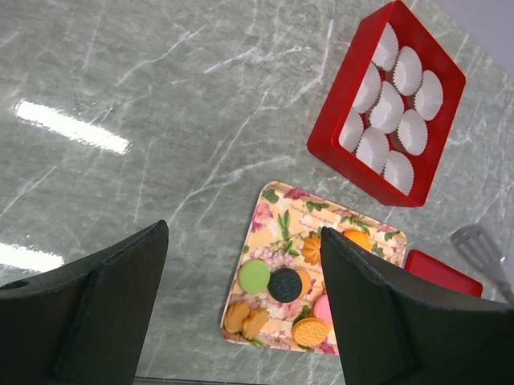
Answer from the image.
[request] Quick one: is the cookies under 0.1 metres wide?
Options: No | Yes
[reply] Yes
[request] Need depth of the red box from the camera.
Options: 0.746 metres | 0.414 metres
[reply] 0.414 metres
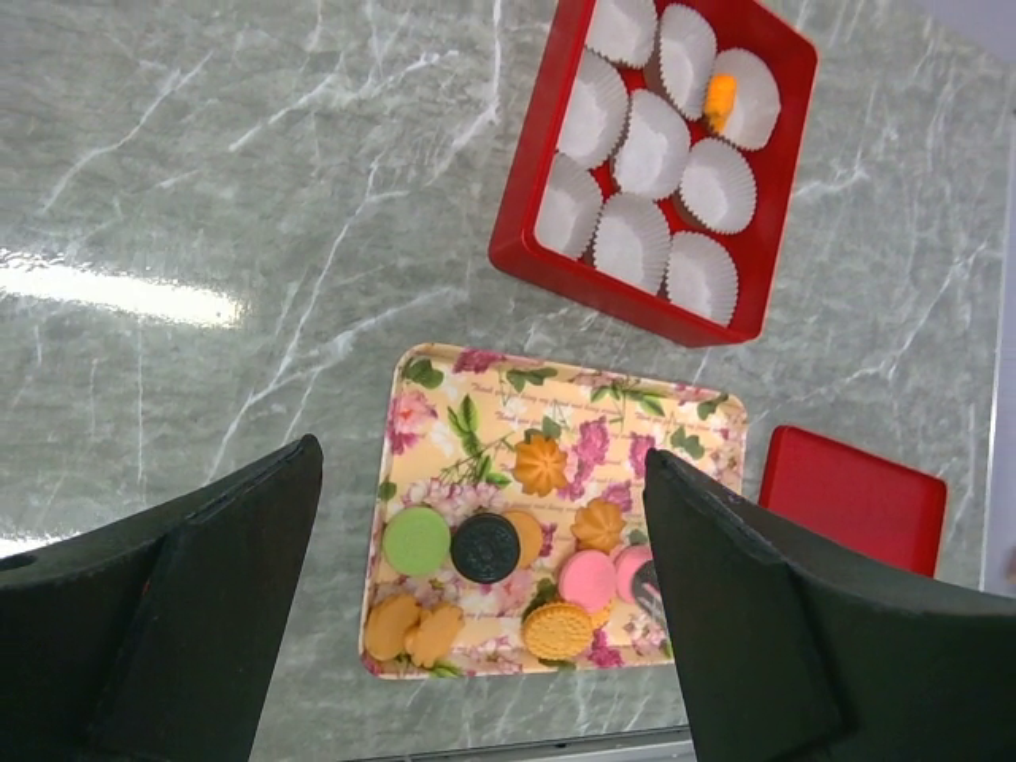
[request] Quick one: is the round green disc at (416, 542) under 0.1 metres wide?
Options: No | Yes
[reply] Yes
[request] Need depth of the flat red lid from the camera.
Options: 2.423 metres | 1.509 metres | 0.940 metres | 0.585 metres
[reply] 0.585 metres
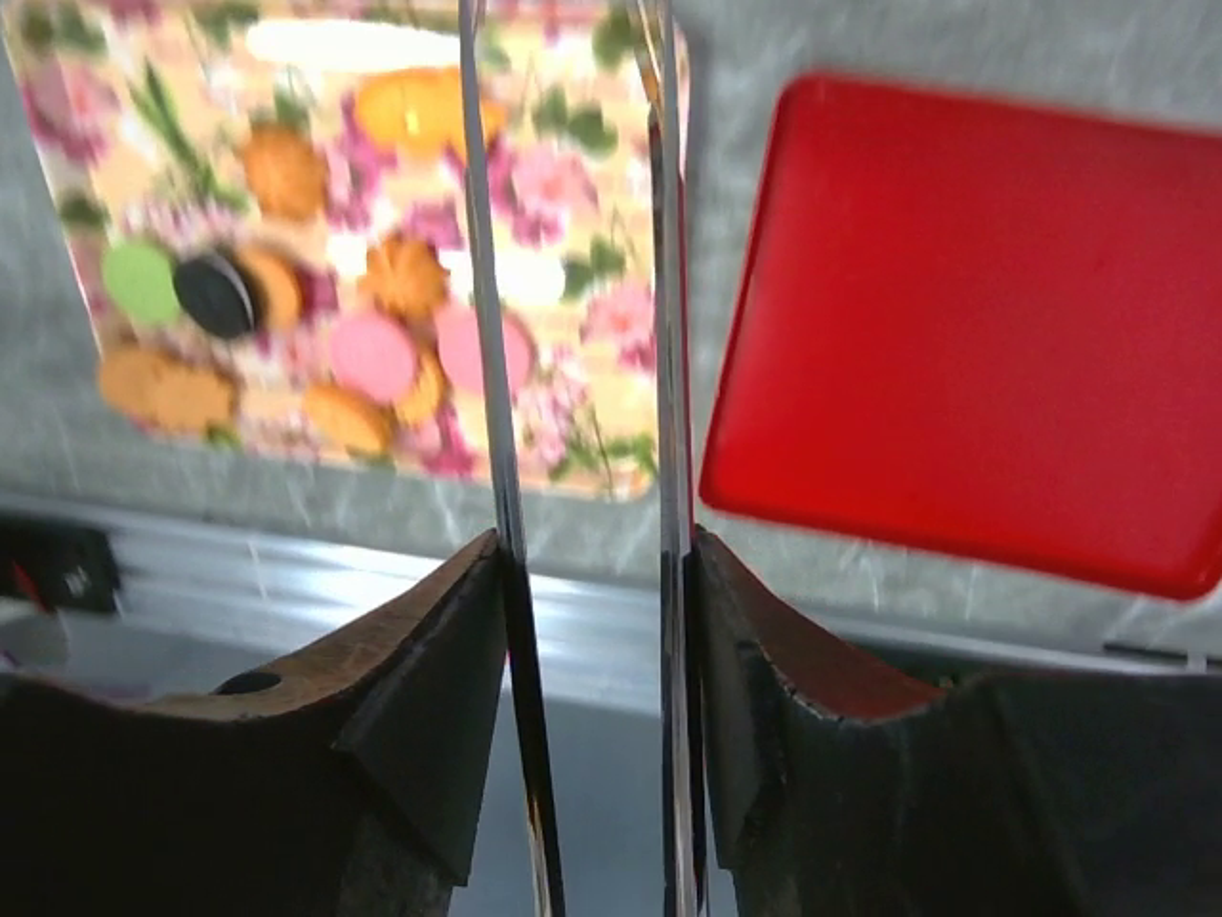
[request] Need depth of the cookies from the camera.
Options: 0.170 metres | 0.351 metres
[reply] 0.351 metres
